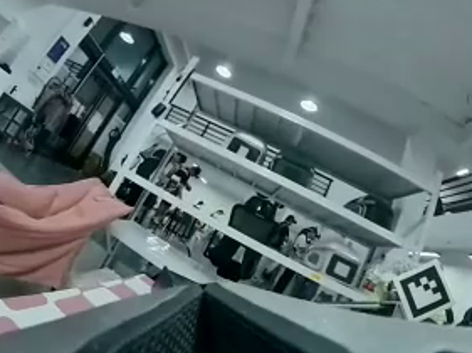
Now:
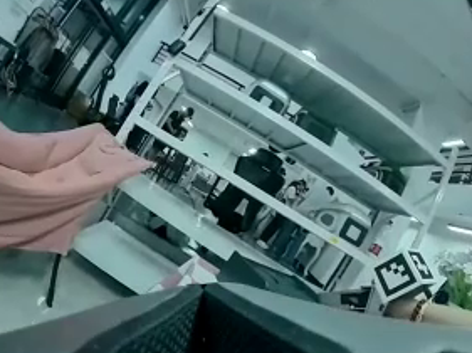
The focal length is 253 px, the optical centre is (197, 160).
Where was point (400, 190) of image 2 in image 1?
[390, 223]
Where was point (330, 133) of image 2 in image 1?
[307, 176]
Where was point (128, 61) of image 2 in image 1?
[139, 123]
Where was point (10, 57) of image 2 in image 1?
[29, 122]
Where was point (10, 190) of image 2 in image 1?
[13, 225]
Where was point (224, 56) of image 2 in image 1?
[209, 114]
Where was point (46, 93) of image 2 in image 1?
[62, 154]
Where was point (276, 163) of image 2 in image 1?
[268, 209]
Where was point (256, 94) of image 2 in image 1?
[233, 146]
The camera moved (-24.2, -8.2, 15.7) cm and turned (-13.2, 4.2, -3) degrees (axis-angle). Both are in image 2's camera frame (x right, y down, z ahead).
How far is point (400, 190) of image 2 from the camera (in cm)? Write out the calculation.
Same point in image 1: (390, 223)
Lens distortion: too large to triangulate
Estimated depth ~ 156.9 cm
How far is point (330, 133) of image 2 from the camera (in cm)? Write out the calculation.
Same point in image 1: (307, 176)
Lens distortion: too large to triangulate
Estimated depth ~ 153.8 cm
